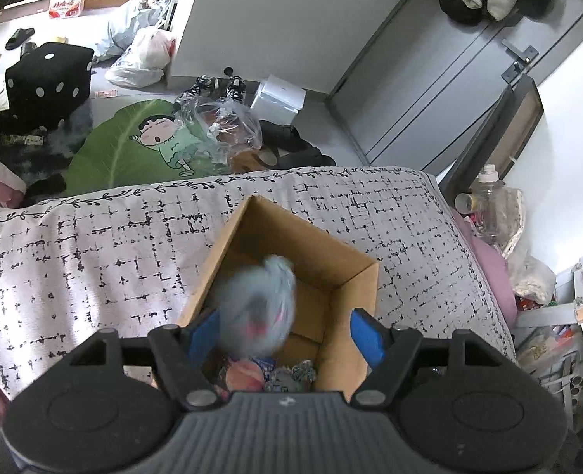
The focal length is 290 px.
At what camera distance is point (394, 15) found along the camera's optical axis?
1042mm

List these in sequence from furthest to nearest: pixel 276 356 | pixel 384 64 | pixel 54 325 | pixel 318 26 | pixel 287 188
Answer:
pixel 384 64 → pixel 318 26 → pixel 287 188 → pixel 276 356 → pixel 54 325

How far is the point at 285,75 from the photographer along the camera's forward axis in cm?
125.9

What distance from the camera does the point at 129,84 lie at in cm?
93.0

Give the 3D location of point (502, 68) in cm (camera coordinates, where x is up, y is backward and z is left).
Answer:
(64.6, -73.7, -80.2)

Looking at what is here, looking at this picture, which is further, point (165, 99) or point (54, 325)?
point (165, 99)

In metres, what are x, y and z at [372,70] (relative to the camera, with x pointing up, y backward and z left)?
(0.841, -1.241, -0.407)

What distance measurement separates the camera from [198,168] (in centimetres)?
91.2

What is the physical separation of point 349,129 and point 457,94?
62.6 cm

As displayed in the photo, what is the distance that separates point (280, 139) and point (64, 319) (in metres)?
1.017

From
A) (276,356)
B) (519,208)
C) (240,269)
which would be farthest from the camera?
(519,208)

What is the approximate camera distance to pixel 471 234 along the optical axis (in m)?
0.656

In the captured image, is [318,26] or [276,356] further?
[318,26]

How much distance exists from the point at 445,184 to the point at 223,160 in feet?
2.351

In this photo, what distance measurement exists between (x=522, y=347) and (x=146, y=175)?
138.6cm

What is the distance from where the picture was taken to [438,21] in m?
0.878

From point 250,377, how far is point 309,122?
132.0 cm

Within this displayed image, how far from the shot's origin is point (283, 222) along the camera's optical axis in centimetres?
28.2

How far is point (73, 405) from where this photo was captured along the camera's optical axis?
0.143 ft

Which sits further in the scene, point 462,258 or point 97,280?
point 462,258

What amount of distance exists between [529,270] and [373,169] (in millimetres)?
594

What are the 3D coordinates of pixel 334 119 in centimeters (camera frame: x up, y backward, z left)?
(63.9, -147.6, -23.5)

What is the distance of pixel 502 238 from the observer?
0.653 metres
